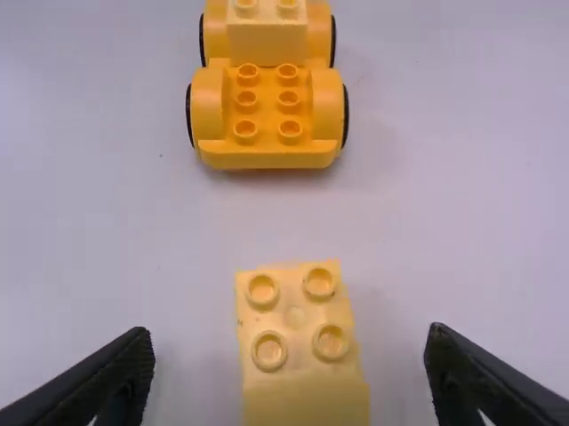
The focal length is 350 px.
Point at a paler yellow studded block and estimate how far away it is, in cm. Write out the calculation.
Pixel: (303, 377)
Opposite edges: (240, 351), (356, 343)
Apparent span = √((356 − 240)² + (351 − 343)²) = 116 px
Real span ≈ 3.0 cm
Distance from the camera = focal length × real span / apparent span = 350 × 3.0 / 116 = 9.1 cm
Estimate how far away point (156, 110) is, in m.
0.162
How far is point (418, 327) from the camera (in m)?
0.115
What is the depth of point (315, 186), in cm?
14.3
